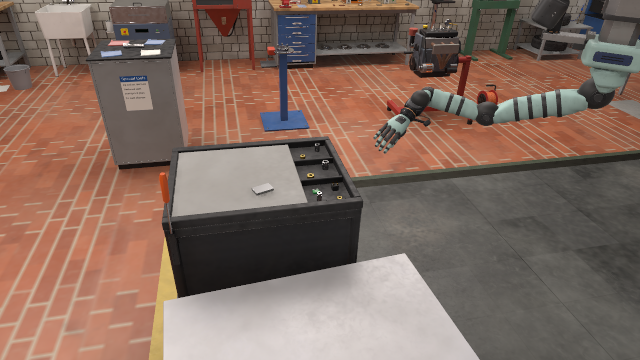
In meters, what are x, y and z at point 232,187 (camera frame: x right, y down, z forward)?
(-0.369, 0.032, 1.788)

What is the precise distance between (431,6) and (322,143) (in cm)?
598.0

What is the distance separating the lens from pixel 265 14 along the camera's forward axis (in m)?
6.64

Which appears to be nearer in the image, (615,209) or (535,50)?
(615,209)

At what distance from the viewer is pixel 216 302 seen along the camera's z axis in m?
1.58

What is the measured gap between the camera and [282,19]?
238.80 inches

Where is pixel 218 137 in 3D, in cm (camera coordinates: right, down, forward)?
(-107.1, -44.9, 447.3)

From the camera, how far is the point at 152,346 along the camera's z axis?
90.71 inches

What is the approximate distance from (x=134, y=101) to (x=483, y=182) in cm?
312.9

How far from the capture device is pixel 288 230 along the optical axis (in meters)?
1.73

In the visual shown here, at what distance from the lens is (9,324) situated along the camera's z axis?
94.49 inches

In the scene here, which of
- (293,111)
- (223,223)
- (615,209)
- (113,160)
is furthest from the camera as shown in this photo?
(293,111)

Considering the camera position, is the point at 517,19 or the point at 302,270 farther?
the point at 517,19

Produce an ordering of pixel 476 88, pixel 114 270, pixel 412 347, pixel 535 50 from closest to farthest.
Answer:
pixel 412 347, pixel 114 270, pixel 476 88, pixel 535 50

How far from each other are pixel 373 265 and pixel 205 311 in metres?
0.69

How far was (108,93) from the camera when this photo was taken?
11.391 ft

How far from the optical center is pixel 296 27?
6.13 m

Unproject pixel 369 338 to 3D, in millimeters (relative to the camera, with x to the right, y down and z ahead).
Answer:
(171, 547, 1462)

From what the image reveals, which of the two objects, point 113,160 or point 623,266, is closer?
point 623,266

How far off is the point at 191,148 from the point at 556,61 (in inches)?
287.51

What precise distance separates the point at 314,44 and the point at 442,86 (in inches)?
78.07

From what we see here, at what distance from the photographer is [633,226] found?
10.983 ft

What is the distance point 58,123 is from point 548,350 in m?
4.99
